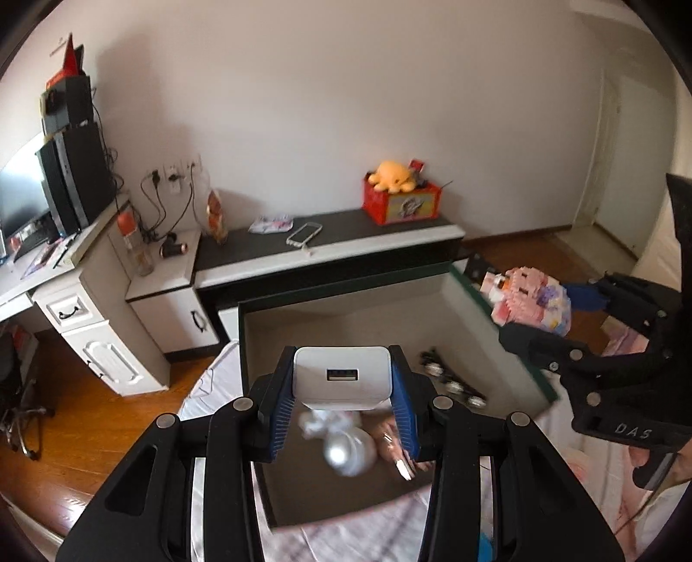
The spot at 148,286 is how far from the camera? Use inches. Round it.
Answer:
About 32 inches from the camera.
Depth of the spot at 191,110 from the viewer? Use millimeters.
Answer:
About 761 millimeters from the camera.
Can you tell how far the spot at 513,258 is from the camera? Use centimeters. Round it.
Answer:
I'd say 173 centimeters.
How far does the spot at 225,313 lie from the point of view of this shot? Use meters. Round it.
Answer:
Roughly 0.98 meters.
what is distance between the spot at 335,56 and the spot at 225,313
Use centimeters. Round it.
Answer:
roughly 115 centimeters
